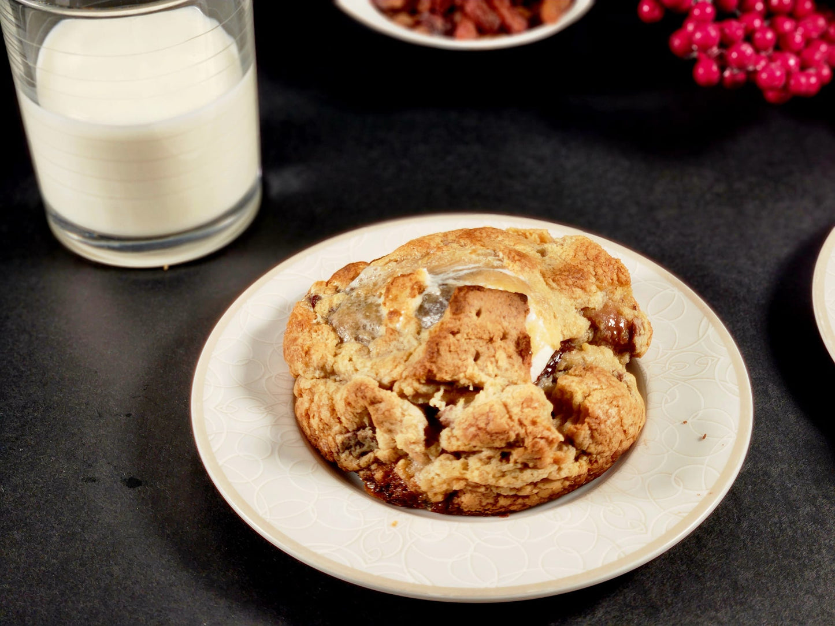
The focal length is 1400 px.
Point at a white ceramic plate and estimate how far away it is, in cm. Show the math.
Location: (454, 543)
Endpoints: (195, 439), (742, 460)
Size in pixels = √((742 - 195)² + (460 - 439)²) = 547 px
Physical size ≈ 15.7 cm
Distance = focal length × physical size / size in pixels = 1400 × 15.7 / 547 = 40.2 cm
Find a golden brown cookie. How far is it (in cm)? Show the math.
Location: (472, 370)
Endpoints: (296, 382), (647, 347)
Size in pixels = √((647 - 296)² + (382 - 347)²) = 353 px
Physical size ≈ 10.2 cm
Distance = focal length × physical size / size in pixels = 1400 × 10.2 / 353 = 40.5 cm
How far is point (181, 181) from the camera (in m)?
0.50
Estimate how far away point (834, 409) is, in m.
0.47
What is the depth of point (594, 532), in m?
0.39
